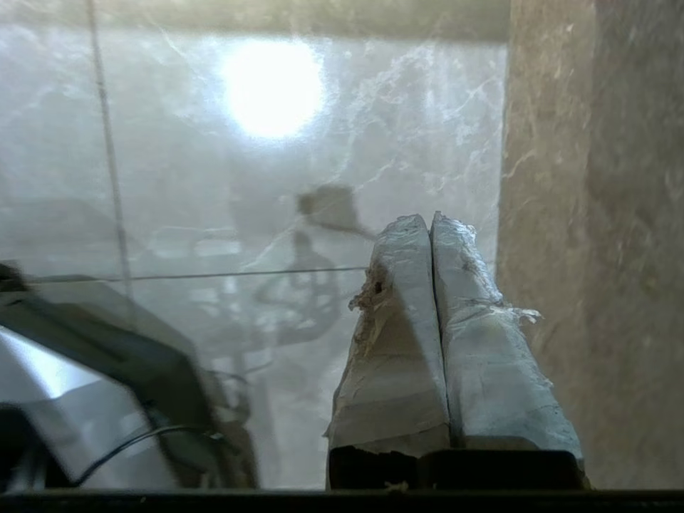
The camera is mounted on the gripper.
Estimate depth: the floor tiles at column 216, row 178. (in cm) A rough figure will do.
Around 58 cm.
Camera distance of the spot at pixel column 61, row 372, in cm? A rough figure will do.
Around 44 cm.
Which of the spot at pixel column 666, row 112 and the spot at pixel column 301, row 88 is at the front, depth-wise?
The spot at pixel column 666, row 112.
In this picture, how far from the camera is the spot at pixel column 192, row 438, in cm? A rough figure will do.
Around 51 cm.
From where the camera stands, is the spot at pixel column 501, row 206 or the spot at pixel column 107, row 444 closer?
The spot at pixel column 107, row 444.
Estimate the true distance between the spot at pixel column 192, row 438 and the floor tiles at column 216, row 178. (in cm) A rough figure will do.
Around 30 cm.
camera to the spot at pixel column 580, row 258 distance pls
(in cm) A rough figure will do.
Around 46 cm.
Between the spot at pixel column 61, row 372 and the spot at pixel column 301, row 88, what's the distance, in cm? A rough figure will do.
Around 40 cm.
